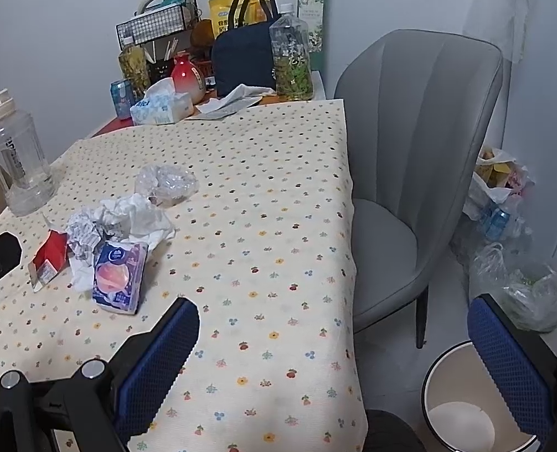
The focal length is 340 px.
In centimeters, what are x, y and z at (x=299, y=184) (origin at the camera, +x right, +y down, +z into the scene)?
(2.7, -5.5, 45.0)

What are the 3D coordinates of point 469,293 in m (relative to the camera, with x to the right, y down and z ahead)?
(0.630, 0.240, 1.000)

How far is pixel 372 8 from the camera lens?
3.085 feet

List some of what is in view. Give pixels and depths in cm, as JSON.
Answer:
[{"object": "tissue pack", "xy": [120, 276], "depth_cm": 31.0}, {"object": "white trash bin", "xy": [473, 411], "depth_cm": 61.1}, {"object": "grey chair", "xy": [421, 165], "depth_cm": 71.2}]

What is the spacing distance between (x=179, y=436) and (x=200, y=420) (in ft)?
0.07

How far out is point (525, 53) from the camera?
2.734ft

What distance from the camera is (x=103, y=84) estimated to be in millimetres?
1176

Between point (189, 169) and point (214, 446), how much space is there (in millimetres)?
430

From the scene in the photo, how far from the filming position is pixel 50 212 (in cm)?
50.6

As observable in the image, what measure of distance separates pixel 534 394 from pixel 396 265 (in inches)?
26.58

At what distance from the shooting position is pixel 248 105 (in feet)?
2.51

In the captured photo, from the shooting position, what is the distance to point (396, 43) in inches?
28.70

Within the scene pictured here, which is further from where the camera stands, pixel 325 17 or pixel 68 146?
pixel 68 146

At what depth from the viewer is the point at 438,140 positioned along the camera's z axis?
0.64m

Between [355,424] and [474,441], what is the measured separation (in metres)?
0.58

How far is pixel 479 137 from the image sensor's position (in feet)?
1.61

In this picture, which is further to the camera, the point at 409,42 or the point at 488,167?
the point at 488,167

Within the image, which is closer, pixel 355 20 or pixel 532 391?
pixel 532 391
